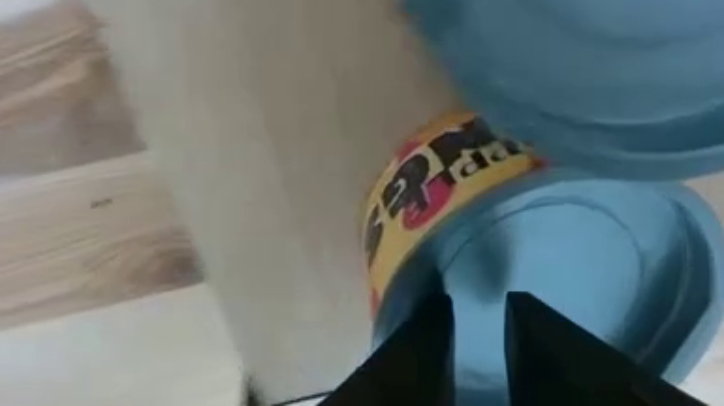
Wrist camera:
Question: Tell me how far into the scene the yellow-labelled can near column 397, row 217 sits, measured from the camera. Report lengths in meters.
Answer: 0.112 meters

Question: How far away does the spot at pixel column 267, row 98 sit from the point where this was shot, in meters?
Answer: 0.113 meters

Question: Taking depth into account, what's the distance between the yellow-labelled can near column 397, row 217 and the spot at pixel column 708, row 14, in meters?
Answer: 0.065 meters

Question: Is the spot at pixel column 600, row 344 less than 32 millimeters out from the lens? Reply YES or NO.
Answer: NO

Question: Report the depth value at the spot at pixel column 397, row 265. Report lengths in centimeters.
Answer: 10.6 centimeters

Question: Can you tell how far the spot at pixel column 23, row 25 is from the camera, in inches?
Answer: 5.8 inches

